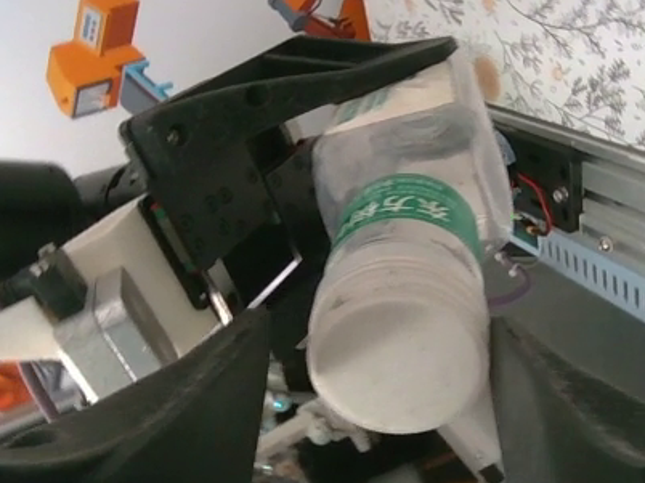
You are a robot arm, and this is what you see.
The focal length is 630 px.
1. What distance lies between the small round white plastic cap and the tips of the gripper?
17 millimeters
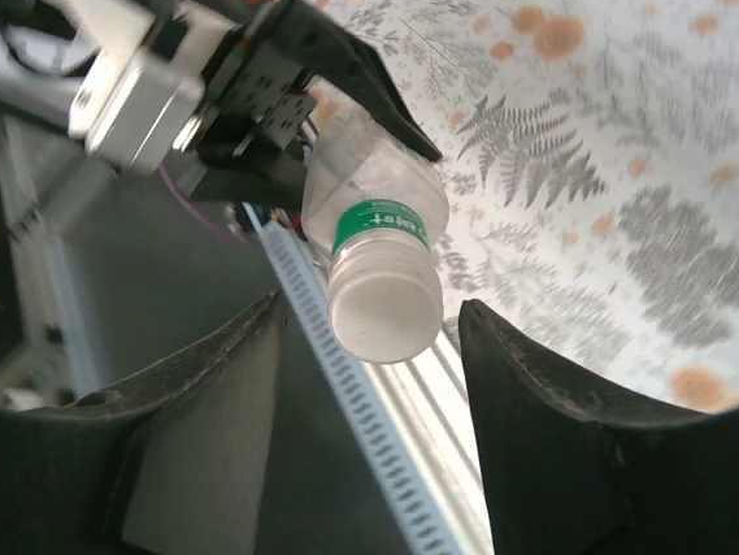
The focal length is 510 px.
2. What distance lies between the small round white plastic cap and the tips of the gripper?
19 millimeters
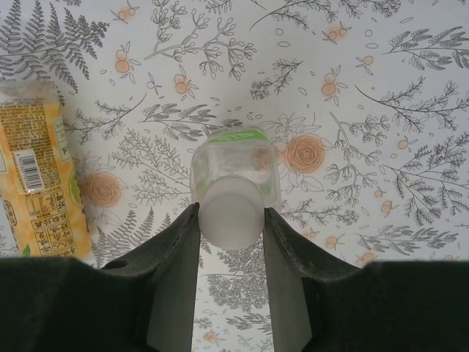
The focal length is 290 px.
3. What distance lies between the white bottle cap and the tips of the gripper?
13 millimeters
